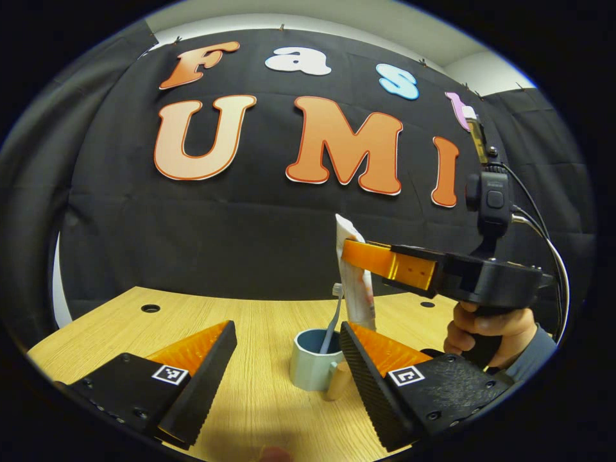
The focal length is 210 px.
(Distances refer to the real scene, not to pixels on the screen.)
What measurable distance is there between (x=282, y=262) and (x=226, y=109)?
0.562 metres

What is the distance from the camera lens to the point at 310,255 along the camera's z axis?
604 millimetres

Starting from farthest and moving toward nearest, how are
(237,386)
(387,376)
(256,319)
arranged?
(256,319), (237,386), (387,376)

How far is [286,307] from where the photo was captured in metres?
0.567

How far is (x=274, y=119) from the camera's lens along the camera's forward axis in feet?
1.714

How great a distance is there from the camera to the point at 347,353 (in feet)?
0.379

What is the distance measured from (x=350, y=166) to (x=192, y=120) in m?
0.515

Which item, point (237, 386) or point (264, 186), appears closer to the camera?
point (237, 386)

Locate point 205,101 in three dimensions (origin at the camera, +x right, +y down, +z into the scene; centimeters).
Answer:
(-31.0, -47.3, 46.3)

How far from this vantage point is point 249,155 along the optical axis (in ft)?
1.719

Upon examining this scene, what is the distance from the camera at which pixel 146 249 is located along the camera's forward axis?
0.491 metres

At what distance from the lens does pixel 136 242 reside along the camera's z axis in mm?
477

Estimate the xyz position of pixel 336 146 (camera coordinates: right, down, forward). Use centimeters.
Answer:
(8.9, -28.4, 56.0)

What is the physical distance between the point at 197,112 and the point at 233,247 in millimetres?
499

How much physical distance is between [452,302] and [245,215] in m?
0.789

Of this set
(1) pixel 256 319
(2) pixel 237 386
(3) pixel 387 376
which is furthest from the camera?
(1) pixel 256 319

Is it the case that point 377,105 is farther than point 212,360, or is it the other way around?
point 377,105

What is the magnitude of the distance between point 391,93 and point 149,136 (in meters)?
0.889

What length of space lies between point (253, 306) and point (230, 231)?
0.254 m

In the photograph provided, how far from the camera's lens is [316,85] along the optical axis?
20.80 inches

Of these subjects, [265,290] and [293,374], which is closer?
[293,374]

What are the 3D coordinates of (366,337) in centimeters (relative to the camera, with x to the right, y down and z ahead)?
(4.0, 7.9, 11.6)

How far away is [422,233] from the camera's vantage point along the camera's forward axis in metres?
0.672
